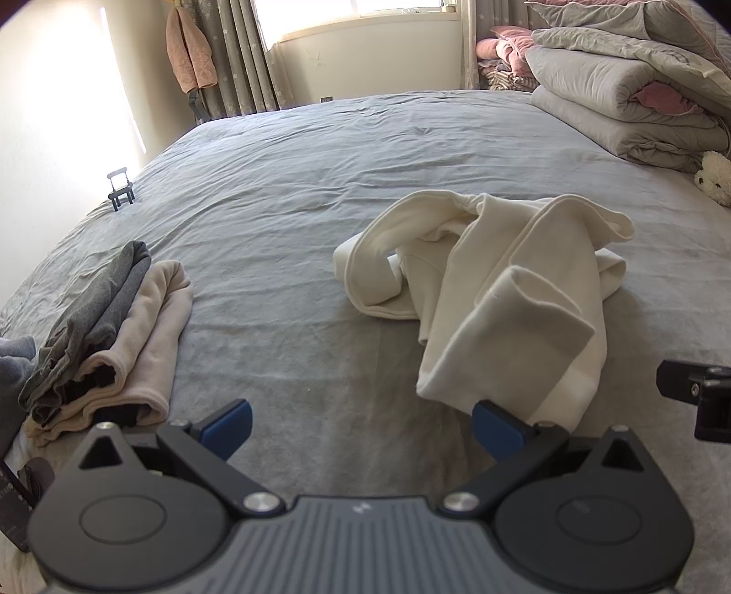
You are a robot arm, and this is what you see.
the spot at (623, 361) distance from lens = 221 mm
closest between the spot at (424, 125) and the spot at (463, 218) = the spot at (463, 218)
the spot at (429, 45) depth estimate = 1725 mm
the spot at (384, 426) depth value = 226 mm
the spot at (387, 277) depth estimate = 279 mm
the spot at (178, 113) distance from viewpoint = 1895 mm
